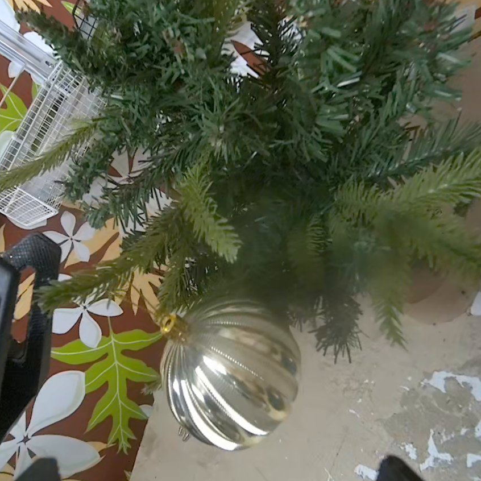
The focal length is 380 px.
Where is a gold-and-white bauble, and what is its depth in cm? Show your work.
Location: (229, 366)
Edge pixels: (167, 391), (299, 354)
Apparent size = √((299 - 167)² + (391 - 354)²) = 137 px
Real size ≈ 6.8 cm
Distance = focal length · real size / apparent size = 380 · 6.8 / 137 = 18.9 cm
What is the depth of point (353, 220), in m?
0.250
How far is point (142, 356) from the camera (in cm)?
80.3
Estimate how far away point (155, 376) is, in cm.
81.5
